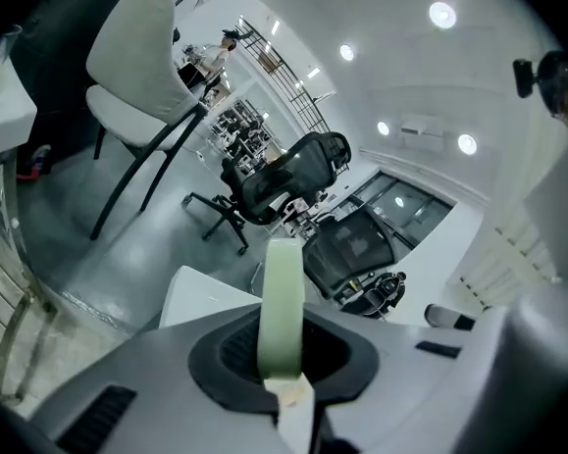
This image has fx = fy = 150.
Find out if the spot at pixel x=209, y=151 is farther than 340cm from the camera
No.
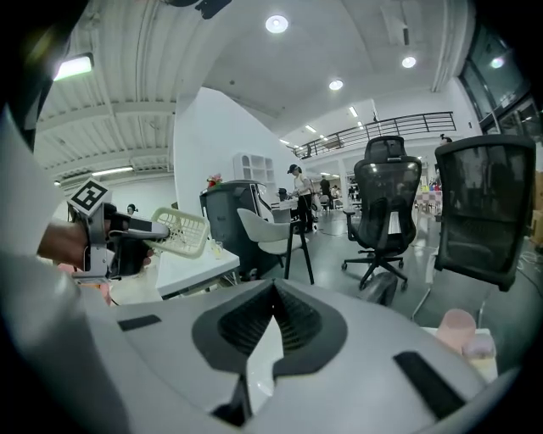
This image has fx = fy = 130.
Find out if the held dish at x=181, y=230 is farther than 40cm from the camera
No.
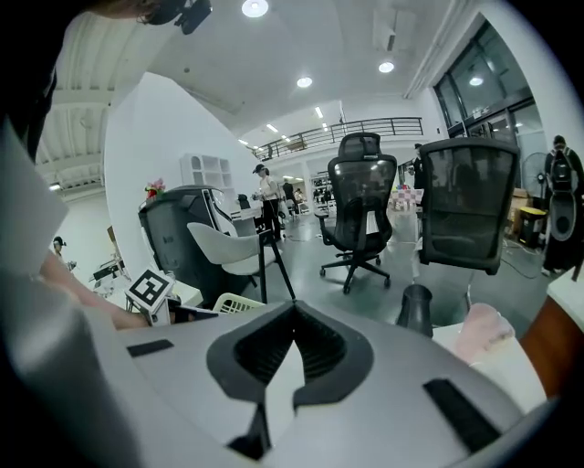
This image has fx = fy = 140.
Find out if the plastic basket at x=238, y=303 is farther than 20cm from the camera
Yes.
